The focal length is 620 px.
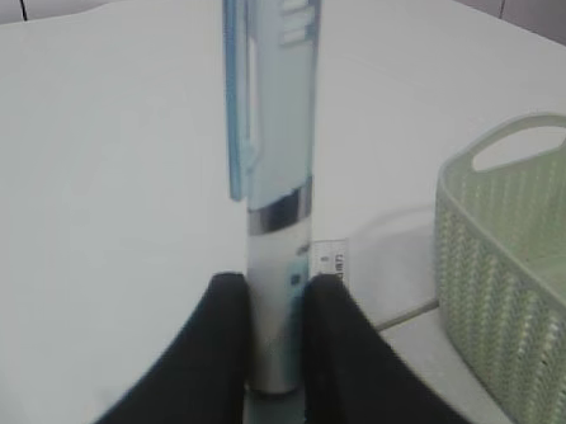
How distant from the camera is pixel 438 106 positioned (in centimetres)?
55.3

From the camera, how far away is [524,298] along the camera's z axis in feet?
0.823

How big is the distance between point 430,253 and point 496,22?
43.5 cm

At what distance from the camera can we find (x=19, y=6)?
71.0cm

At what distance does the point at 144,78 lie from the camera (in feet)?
1.931

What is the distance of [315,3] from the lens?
0.317 ft

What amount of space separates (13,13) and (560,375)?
690mm

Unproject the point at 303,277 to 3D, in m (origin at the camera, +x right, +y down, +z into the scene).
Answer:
(0.004, 0.011, 0.111)

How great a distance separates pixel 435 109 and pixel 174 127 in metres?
0.229

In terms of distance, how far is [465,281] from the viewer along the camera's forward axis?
0.289 metres

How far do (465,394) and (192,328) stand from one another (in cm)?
25.0

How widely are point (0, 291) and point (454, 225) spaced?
255mm

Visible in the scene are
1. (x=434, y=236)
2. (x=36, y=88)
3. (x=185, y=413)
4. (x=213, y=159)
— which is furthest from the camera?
(x=36, y=88)

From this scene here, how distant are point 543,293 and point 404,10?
58.1 cm

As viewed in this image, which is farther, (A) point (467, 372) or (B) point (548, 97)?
(B) point (548, 97)

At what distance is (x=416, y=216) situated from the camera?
42.6 centimetres

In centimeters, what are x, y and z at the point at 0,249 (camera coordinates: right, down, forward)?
(-17.6, 2.3, 39.1)

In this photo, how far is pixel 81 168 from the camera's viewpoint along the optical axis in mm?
464

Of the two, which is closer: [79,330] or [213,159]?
[79,330]

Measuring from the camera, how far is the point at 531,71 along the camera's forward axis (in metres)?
0.614

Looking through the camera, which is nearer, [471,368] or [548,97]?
[471,368]

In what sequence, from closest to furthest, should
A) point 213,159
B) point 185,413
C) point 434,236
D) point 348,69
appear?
point 185,413 → point 434,236 → point 213,159 → point 348,69

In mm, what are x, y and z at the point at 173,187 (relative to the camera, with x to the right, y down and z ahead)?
(-79, -18, 447)
